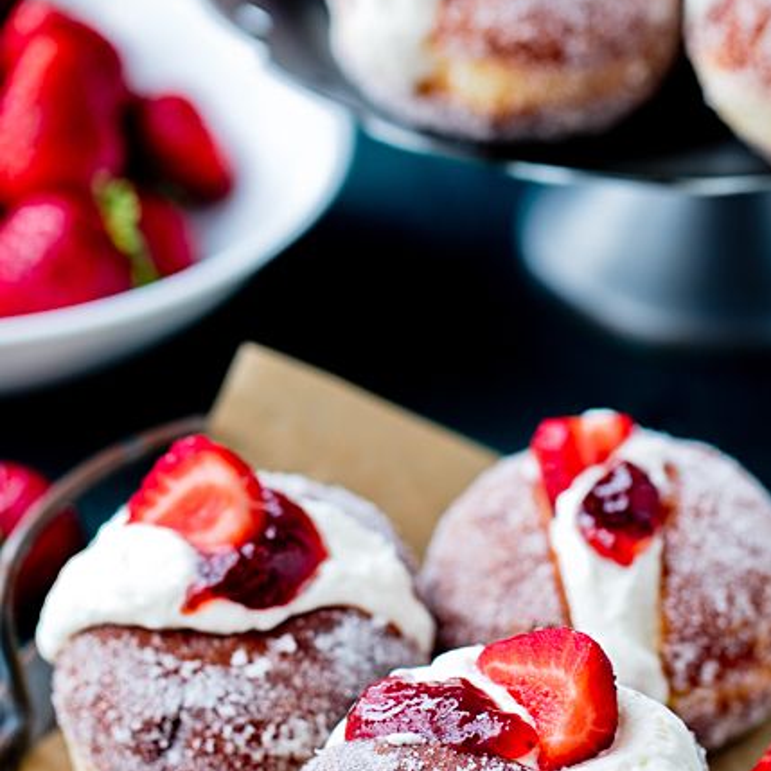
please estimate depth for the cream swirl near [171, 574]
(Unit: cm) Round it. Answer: 60
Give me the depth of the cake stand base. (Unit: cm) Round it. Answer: 82
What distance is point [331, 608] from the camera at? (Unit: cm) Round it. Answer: 61
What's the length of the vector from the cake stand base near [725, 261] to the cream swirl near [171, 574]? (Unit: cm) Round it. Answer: 26
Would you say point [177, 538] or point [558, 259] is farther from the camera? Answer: point [558, 259]
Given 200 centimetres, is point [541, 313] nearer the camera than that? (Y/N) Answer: Y
